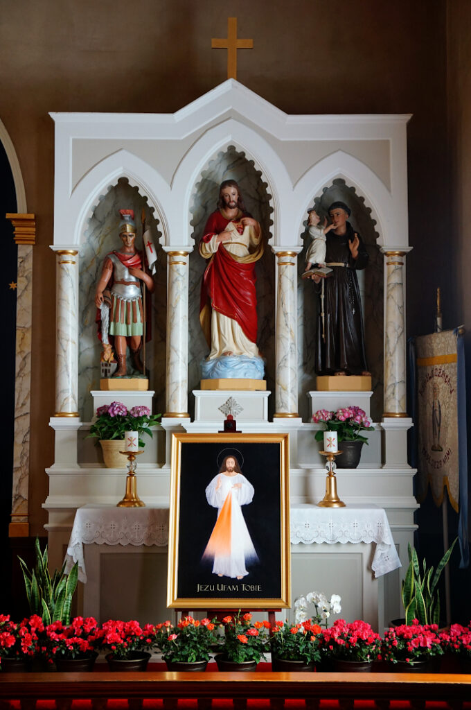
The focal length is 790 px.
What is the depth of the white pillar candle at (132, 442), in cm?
601.2
